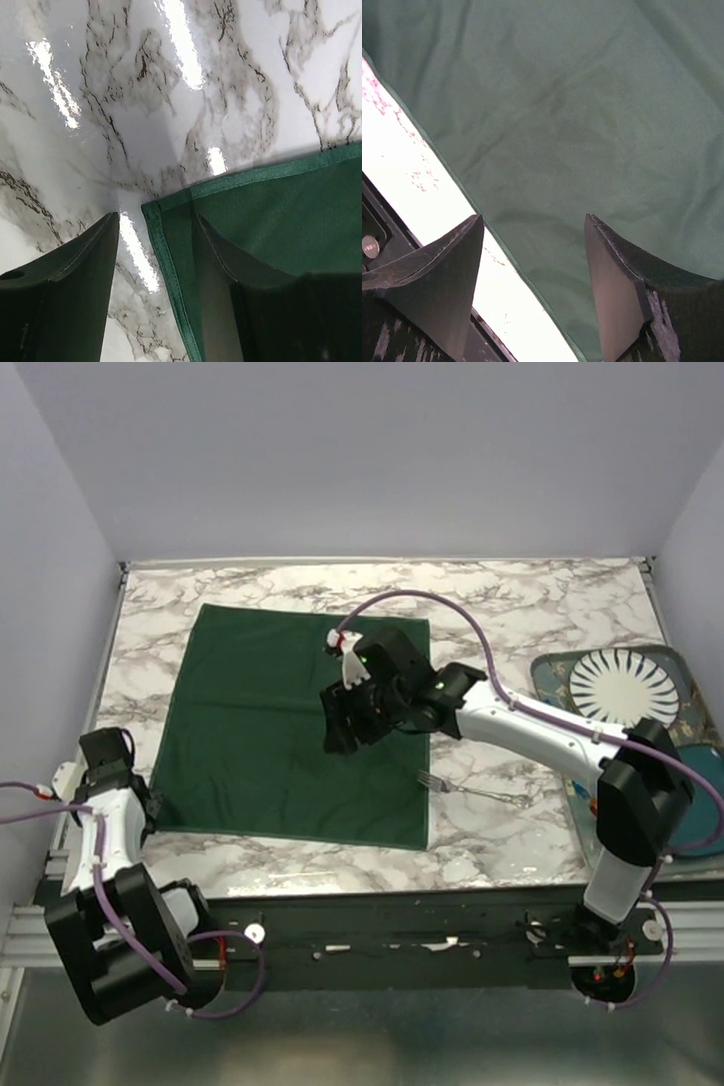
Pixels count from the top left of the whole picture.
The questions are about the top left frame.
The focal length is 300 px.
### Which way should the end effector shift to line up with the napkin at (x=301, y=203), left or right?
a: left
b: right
b

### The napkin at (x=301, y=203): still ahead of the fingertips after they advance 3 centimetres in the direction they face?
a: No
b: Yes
a

